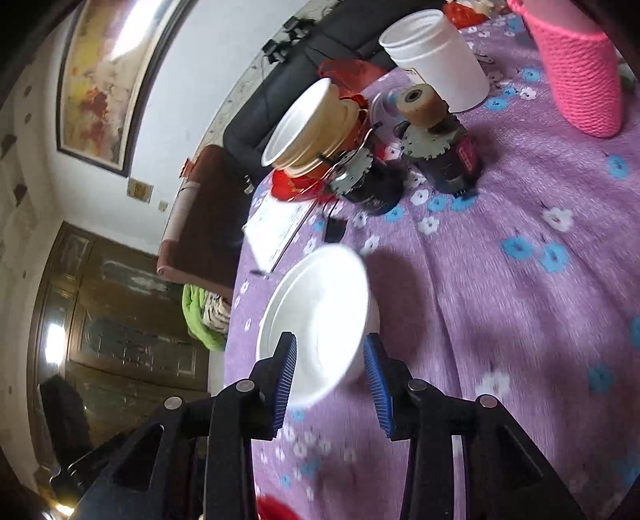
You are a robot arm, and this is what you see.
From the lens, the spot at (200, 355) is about 287.6 centimeters away.
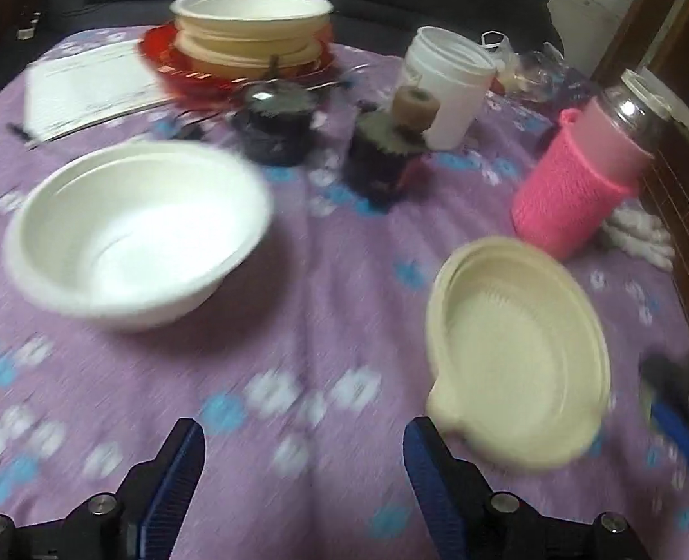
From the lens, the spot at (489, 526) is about 6.9 centimeters away.
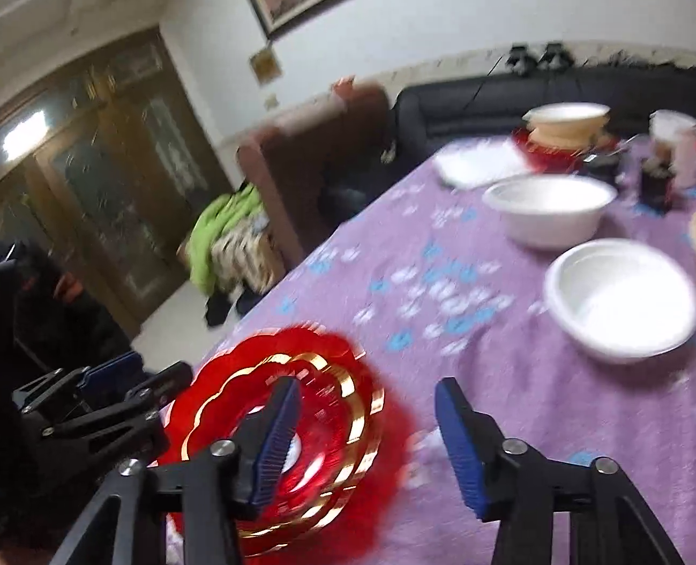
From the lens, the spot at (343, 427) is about 21.7 centimeters away.
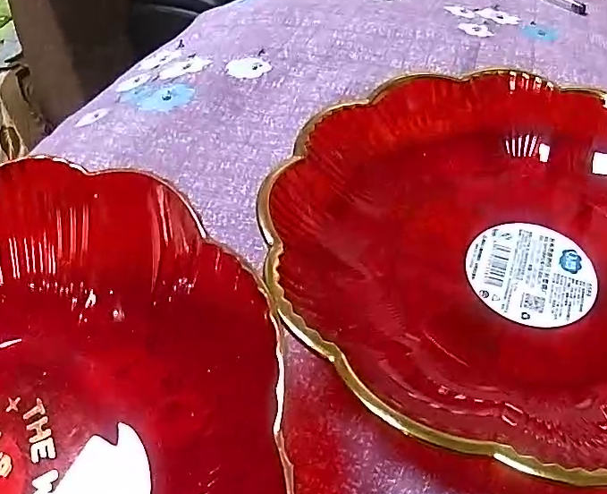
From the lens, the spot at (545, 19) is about 30.1 centimeters away.
